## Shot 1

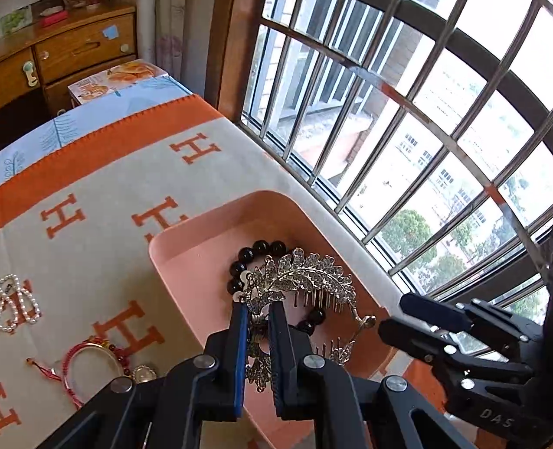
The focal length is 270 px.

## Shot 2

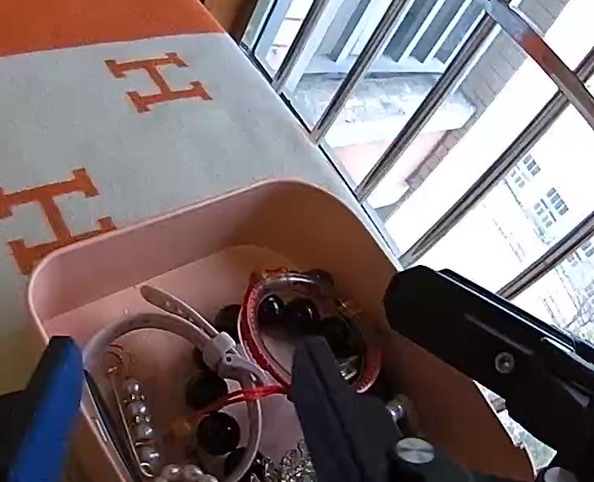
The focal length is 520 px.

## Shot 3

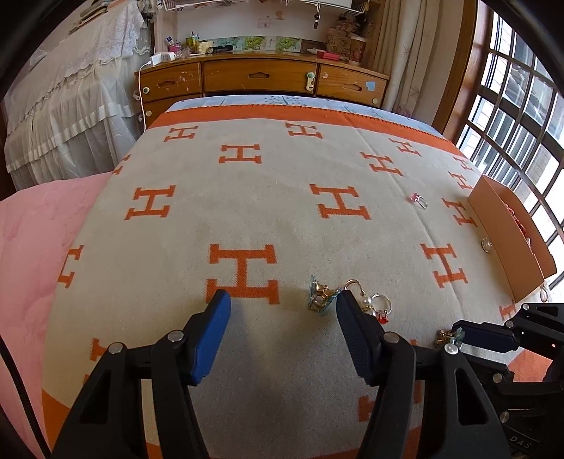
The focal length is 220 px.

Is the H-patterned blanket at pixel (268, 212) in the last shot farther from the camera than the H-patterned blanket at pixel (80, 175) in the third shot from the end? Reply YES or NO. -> NO.
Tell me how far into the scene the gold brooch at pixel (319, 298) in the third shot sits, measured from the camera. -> 0.121 m.
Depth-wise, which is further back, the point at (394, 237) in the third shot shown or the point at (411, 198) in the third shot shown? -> The point at (411, 198) in the third shot shown.
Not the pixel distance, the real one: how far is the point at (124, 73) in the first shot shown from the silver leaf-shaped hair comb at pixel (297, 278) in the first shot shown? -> 0.740 m.
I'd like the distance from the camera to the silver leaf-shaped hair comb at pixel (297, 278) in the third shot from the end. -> 0.128 m.
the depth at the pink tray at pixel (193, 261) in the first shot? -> 0.223 m.
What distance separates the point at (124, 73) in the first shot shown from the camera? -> 0.553 m.
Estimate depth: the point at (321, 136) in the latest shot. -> 0.267 m.
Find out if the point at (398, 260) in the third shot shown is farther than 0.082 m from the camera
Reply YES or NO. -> YES.
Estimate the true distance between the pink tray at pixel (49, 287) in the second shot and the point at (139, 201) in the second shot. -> 0.078 m.
